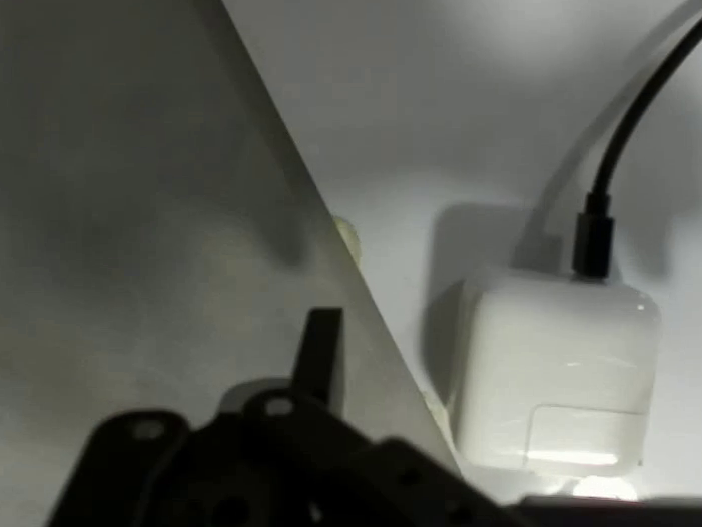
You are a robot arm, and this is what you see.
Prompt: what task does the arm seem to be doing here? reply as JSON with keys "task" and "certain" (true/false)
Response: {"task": "possibly plugging in or unplugging a cable at a power adapter", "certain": false}

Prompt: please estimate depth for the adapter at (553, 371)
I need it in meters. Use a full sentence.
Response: In camera coordinates, the adapter at (553, 371) has a depth of 0.159 meters.

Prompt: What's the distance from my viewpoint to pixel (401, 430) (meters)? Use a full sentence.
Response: In this image, the depth of pixel (401, 430) is roughly 0.202 meters.

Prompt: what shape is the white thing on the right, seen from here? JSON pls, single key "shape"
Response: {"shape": "square with rounded corners"}

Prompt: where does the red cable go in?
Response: The cable is black, not red, and it goes into the top edge of the white block.

